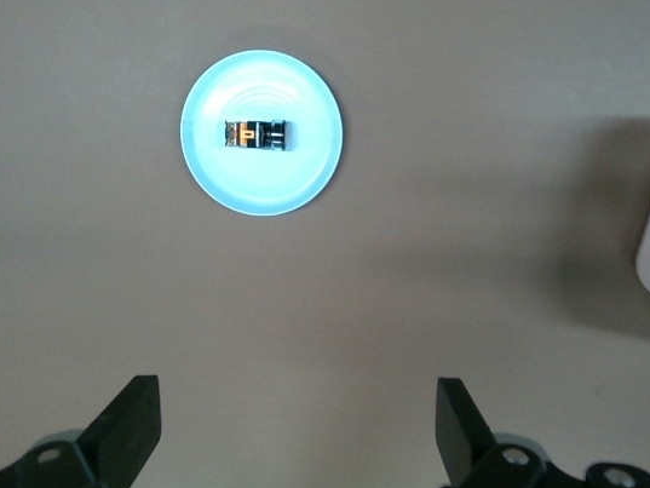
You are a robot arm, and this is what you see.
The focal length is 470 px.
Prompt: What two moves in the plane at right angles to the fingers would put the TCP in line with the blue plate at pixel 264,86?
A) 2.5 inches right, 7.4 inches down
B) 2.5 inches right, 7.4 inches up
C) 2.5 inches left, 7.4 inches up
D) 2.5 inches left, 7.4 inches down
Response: C

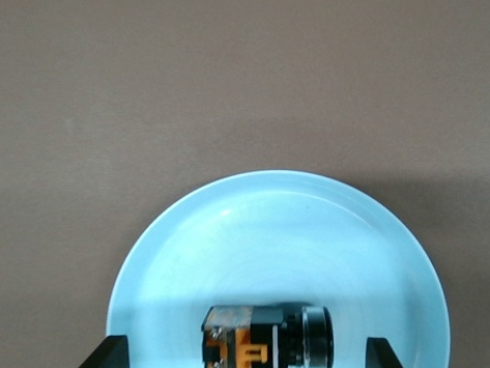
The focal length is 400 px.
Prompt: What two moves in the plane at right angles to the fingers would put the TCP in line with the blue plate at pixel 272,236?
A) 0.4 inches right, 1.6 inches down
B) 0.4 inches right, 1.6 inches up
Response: B

